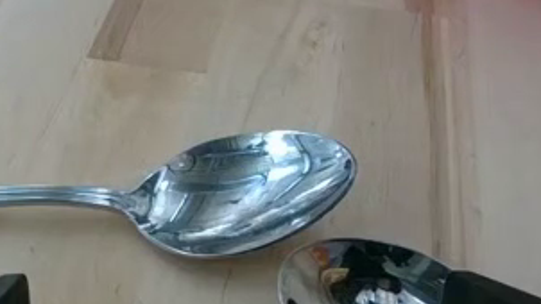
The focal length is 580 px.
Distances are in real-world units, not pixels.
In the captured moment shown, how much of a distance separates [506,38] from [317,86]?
72 mm

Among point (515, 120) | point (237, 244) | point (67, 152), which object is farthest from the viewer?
point (515, 120)

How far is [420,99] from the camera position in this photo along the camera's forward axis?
0.656ft

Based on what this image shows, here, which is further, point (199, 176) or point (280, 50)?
point (280, 50)

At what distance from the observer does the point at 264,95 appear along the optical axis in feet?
0.64

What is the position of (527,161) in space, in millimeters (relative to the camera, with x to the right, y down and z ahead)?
(75, 3, 186)

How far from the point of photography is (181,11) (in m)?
0.22

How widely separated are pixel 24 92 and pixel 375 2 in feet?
0.44

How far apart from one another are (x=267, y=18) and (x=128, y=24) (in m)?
0.05

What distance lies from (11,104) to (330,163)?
0.11 metres

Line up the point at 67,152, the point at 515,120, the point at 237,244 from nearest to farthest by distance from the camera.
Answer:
the point at 237,244 < the point at 67,152 < the point at 515,120

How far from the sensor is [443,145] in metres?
0.19

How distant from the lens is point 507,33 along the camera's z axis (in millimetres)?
224

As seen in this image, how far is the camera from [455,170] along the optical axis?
181 mm

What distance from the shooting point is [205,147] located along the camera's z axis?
162 mm

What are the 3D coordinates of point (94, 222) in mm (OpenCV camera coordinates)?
(-50, 20, 159)

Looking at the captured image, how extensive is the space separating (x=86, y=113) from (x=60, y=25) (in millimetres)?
48

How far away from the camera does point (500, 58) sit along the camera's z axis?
0.705 feet

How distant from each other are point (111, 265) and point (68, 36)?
0.10 meters

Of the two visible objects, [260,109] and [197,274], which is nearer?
[197,274]

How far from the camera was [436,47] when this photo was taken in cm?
21.7

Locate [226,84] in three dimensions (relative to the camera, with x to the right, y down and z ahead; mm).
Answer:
(-16, -22, 199)
